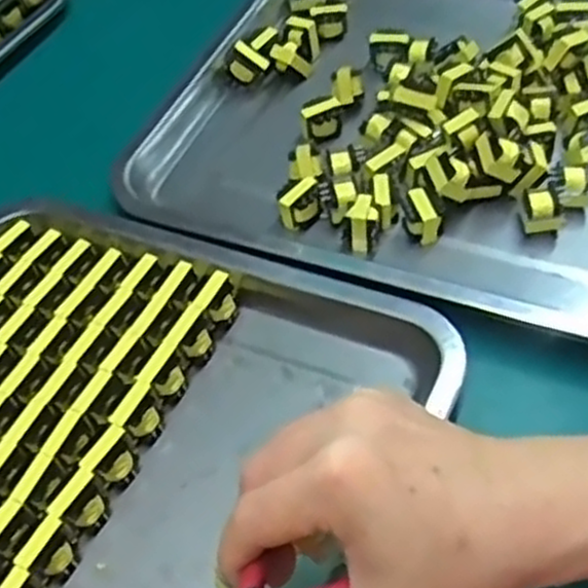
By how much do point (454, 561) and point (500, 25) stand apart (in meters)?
0.419

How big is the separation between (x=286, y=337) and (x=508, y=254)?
12.8 cm

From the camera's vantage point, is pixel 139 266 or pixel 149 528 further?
pixel 139 266

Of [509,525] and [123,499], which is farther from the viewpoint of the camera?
[123,499]

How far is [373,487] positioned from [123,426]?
6.56 inches

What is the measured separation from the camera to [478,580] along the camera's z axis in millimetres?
231

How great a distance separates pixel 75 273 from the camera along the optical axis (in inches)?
16.98

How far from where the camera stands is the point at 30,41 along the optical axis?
2.034ft

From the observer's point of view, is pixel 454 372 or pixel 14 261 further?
pixel 14 261

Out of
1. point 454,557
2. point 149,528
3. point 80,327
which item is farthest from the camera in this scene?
point 80,327

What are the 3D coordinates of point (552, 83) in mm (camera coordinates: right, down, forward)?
(150, -121, 482)

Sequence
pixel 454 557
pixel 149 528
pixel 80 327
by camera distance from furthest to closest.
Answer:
pixel 80 327, pixel 149 528, pixel 454 557

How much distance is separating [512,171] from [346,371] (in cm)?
14.4

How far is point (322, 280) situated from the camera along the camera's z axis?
41.3 cm

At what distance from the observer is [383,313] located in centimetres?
39.7

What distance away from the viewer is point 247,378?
1.311 feet

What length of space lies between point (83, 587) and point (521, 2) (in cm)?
43.9

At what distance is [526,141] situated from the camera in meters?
0.456

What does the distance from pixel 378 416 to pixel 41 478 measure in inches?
7.15

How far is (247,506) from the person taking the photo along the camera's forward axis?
25.1 cm

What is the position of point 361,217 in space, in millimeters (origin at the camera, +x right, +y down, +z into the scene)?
(35, -39, 431)

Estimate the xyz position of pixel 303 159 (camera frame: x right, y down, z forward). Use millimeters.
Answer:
(5, -75, 463)

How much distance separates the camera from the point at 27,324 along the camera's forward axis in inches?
16.18
